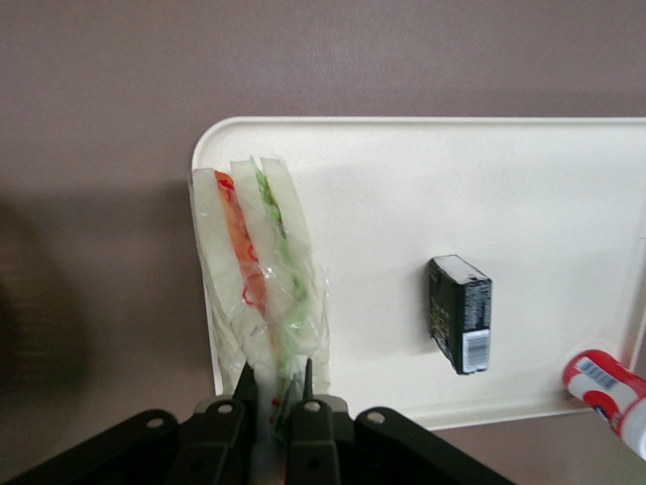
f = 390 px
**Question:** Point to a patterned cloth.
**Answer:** can't see any patterned cloth

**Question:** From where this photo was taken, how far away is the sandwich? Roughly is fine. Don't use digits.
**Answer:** sixteen centimetres

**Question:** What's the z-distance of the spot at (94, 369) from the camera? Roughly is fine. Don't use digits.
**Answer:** thirty centimetres

